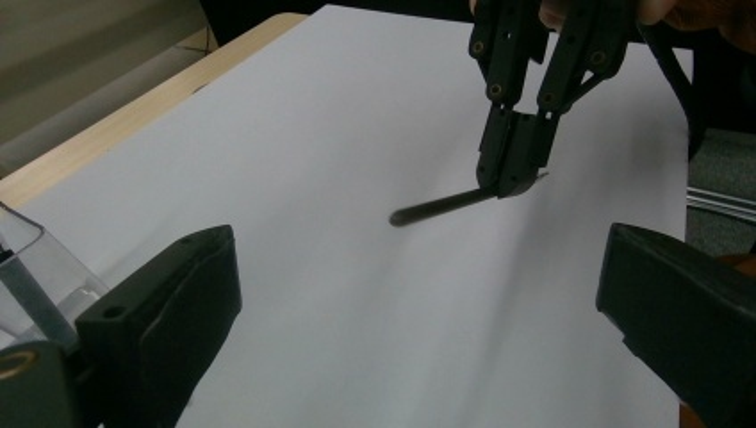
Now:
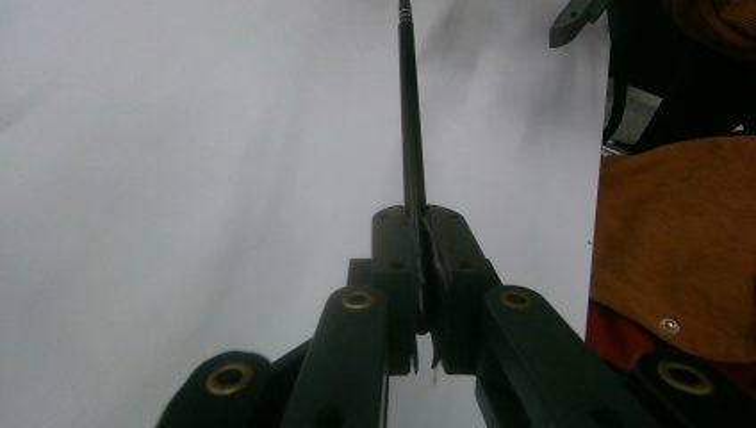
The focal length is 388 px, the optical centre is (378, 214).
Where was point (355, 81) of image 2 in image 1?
[424, 224]
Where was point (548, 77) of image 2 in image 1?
[616, 194]
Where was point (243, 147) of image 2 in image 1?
[332, 297]
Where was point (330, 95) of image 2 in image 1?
[403, 241]
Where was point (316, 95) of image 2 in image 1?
[391, 242]
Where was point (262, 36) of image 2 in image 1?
[348, 194]
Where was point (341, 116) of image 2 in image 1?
[412, 260]
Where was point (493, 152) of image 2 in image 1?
[558, 282]
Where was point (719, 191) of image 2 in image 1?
out of view
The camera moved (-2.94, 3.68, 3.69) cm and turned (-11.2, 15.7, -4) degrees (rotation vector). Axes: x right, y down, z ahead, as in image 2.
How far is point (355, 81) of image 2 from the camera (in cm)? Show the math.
Match in image 1: (424, 224)
Lens distortion: small
With the camera's turn undone = (424, 224) rotated by (11.2, -15.7, 4) degrees = (318, 146)
Disparity in y = 146 - 81 = 65 px
Pixels from centre = 146 - 214 = -68 px
Depth = (focal length × move down - pixels from centre × move ahead) / disparity = (388 × 3.68 - (-68) × 3.69) / 65 = (1427.84 - (-250.92)) / 65 = 1678.76 / 65 = 25.8 cm
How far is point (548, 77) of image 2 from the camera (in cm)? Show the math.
Match in image 1: (616, 194)
Lens distortion: small
With the camera's turn undone = (616, 194) rotated by (11.2, -15.7, 4) degrees = (495, 135)
Disparity in y = 135 - 77 = 58 px
Pixels from centre = 135 - 214 = -79 px
Depth = (focal length × move down - pixels from centre × move ahead) / disparity = (388 × 3.68 - (-79) × 3.69) / 58 = (1427.84 - (-291.51)) / 58 = 1719.35 / 58 = 29.6 cm
